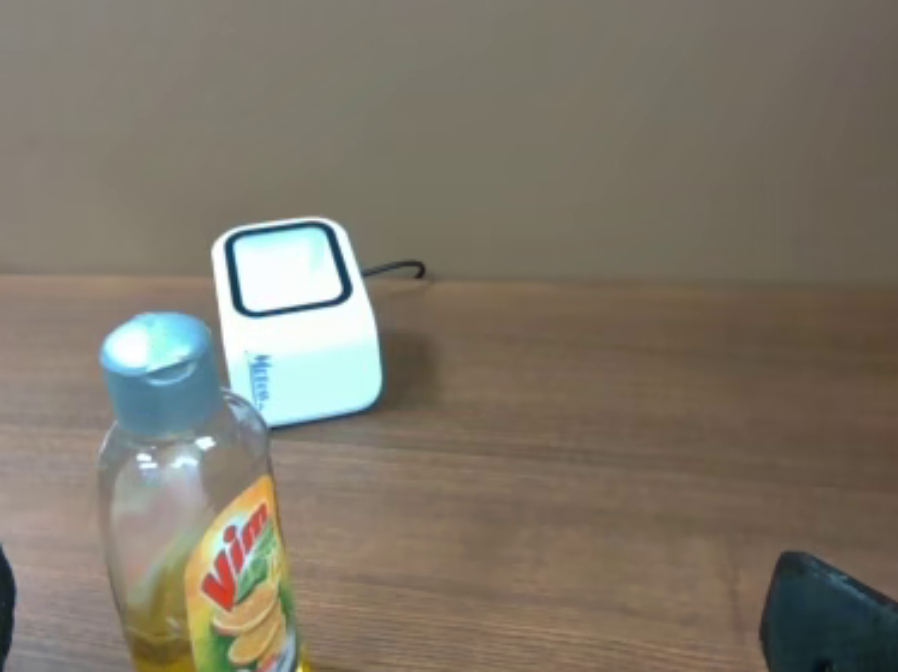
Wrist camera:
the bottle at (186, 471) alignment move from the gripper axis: 6.0 centimeters left, then 6.9 centimeters down
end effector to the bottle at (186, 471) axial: 11.5 centimeters
